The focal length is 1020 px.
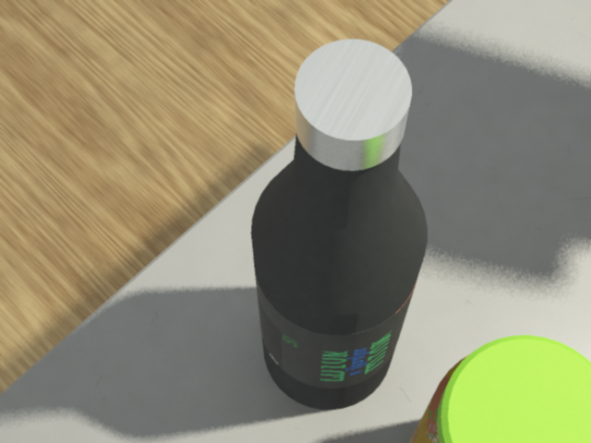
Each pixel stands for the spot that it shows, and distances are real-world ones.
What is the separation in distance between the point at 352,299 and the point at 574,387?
0.261ft

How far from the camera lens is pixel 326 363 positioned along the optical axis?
0.389m

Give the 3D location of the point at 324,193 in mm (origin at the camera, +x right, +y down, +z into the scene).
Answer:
(8, -8, 287)

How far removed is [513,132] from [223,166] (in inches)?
27.65

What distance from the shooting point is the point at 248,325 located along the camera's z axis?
0.477 m

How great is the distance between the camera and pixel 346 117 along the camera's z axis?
0.258 meters

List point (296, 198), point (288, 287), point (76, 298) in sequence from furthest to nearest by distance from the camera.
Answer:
point (76, 298) > point (288, 287) > point (296, 198)

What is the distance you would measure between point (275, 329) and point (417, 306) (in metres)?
0.118

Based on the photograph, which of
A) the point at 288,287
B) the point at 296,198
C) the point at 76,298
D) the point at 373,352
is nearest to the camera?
the point at 296,198

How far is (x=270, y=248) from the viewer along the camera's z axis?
0.331 metres

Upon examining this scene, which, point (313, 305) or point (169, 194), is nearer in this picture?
point (313, 305)

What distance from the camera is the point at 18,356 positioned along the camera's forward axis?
1.101 m

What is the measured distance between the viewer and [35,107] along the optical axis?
1.223m

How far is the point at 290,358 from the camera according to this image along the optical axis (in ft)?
1.318

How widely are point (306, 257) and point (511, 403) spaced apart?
0.276 feet

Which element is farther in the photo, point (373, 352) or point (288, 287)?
point (373, 352)

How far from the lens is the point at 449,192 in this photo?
504 millimetres

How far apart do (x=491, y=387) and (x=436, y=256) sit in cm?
15.9

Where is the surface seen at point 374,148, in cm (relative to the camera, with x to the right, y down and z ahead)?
(2.0, -1.9, 26.1)

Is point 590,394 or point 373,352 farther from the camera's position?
point 373,352

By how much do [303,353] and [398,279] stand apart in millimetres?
68

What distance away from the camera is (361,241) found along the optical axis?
309 millimetres

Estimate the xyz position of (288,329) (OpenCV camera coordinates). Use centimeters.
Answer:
(-0.2, 3.9, 36.8)
